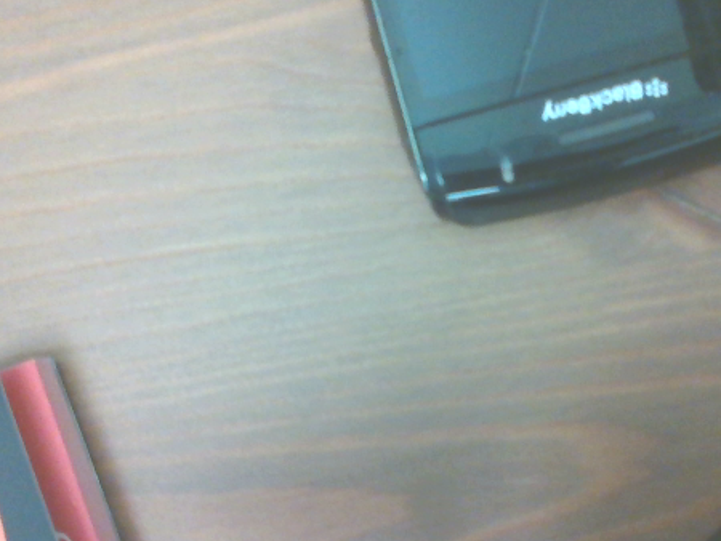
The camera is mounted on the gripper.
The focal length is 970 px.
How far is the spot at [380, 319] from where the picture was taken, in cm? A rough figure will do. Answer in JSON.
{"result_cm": 18}
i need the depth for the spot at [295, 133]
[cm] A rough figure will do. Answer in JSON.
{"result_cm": 18}
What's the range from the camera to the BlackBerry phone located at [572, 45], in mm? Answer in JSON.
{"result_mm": 157}
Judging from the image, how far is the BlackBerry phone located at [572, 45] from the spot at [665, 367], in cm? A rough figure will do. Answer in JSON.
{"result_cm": 6}
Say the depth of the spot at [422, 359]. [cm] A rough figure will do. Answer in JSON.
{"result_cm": 18}
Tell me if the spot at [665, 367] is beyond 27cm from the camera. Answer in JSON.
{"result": false}
